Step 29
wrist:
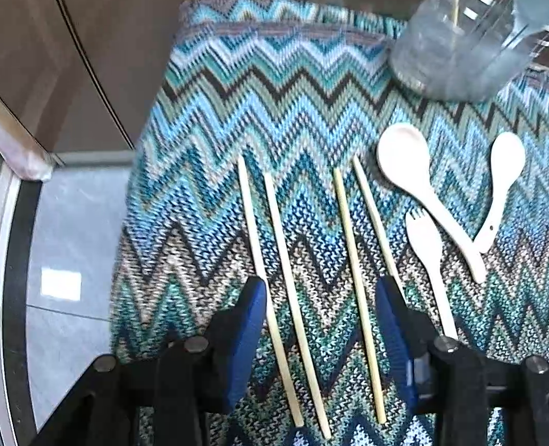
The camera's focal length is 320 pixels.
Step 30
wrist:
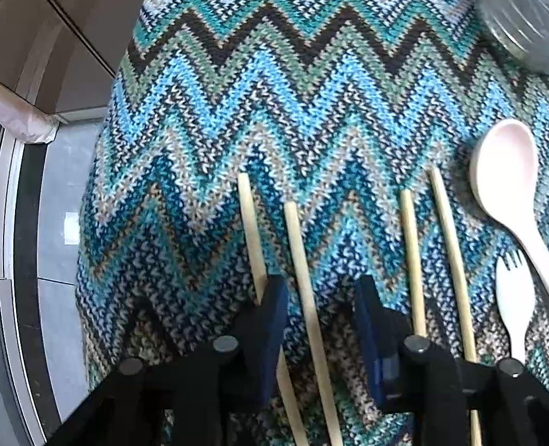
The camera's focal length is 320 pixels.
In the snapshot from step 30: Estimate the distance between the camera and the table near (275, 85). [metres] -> about 0.144 m
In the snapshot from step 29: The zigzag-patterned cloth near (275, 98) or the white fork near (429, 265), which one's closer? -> the white fork
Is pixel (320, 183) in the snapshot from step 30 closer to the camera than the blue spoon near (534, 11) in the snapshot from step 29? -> yes
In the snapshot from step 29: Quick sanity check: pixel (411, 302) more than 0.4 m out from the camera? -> no
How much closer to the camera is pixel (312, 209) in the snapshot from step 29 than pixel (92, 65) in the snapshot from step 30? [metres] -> 0.165 m
